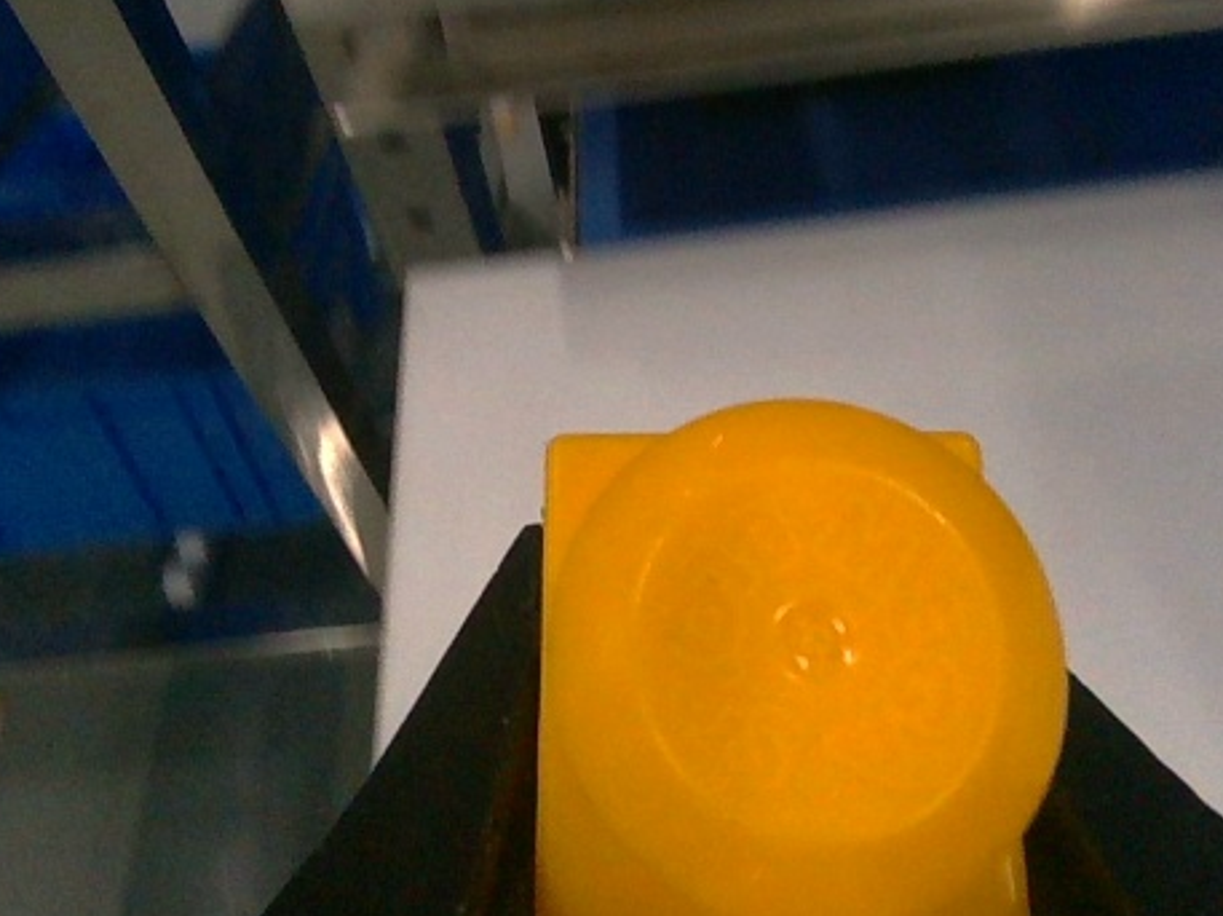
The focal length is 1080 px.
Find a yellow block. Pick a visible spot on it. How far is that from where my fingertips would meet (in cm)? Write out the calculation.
Where the fingertips would meet: pixel (712, 573), depth ≈ 10.0 cm
Yellow block: pixel (801, 670), depth ≈ 6.2 cm
Forward = object depth - fingertip depth = 6.2 - 10.0 = -3.8 cm
Right of the fingertips ≈ 0.2 cm
Down from the fingertips ≈ -0.3 cm
Total distance = sqrt(forward^2 + right^2 + down^2) = sqrt((-3.8)^2 + 0.2^2 + (-0.3)^2) = 3.8 cm
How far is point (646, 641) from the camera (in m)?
0.064
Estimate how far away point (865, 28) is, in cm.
27.9
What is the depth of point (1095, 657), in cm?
25.3
